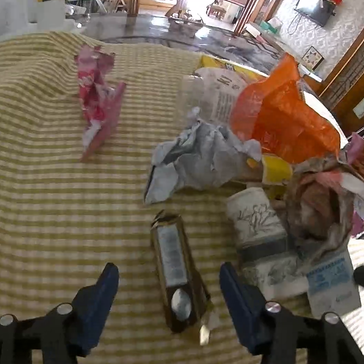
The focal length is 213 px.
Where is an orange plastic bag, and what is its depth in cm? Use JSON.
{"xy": [285, 114], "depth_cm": 13.8}
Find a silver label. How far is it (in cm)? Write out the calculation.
Location: (176, 272)
Edge pixels: (167, 226), (177, 285)
Span in the image = √((177 − 167)² + (285 − 226)²) = 60 px
True span ≈ 3.5 cm
Distance from the camera = focal length × true span / span in the image = 213 × 3.5 / 60 = 12.4 cm
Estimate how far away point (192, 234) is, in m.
0.176
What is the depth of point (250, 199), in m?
0.145
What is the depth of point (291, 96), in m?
0.129
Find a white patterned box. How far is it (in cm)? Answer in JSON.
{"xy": [260, 224], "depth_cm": 13.9}
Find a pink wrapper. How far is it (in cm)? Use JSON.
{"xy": [98, 97], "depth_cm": 18.0}
